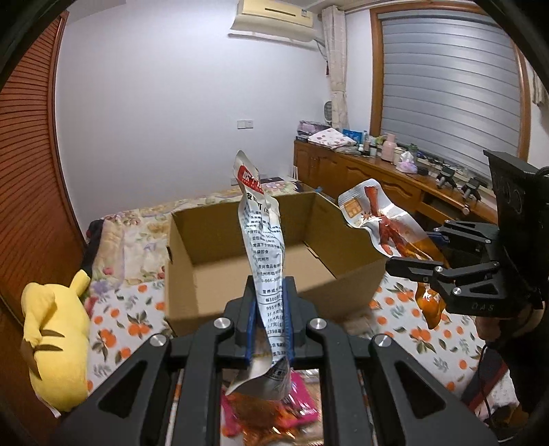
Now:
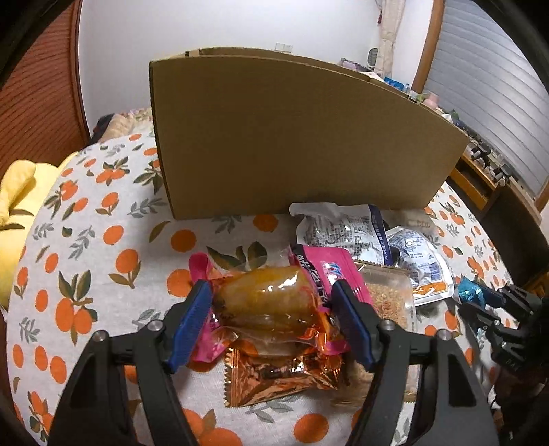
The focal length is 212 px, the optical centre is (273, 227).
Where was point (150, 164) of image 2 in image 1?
[165, 320]
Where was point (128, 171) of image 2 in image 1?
[150, 326]
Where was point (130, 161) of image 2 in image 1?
[148, 316]
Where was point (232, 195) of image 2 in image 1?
hidden
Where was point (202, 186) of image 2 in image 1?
hidden
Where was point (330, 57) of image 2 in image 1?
[289, 122]
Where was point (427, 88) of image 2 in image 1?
[384, 128]
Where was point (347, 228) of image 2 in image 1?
hidden
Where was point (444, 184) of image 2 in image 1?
hidden
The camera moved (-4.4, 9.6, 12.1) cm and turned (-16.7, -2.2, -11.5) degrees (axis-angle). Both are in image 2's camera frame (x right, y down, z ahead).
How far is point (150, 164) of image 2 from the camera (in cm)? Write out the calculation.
Same point in image 1: (165, 320)
Lens distortion: too large to triangulate
Depth by eye: about 20.3 cm
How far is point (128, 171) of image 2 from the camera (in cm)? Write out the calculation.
Same point in image 1: (150, 326)
Lens distortion: too large to triangulate
Depth by eye: about 19.1 cm
